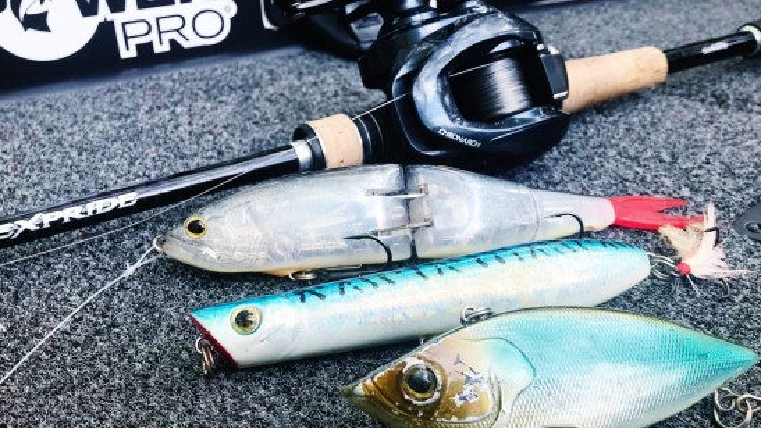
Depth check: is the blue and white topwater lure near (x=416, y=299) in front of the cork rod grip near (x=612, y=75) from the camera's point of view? yes
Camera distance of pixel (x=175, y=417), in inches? approximately 16.0 in
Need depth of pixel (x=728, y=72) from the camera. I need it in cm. approximately 63.1 cm
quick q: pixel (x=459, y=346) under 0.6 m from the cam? yes
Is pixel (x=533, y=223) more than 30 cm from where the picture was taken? yes
